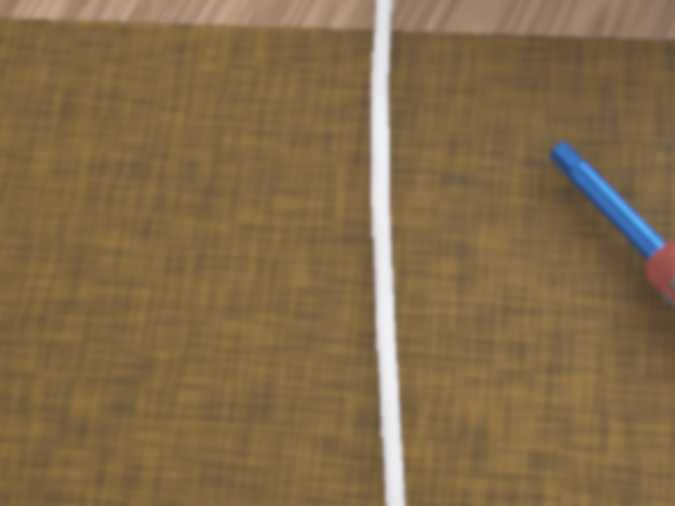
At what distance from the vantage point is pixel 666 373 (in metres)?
0.24

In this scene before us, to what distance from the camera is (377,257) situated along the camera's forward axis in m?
0.27

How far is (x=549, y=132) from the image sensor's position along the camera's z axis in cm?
27.1

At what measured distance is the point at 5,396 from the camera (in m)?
0.28

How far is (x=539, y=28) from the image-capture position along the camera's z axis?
28.4 cm

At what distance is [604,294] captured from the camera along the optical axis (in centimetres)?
25.1

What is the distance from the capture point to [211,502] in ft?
0.85
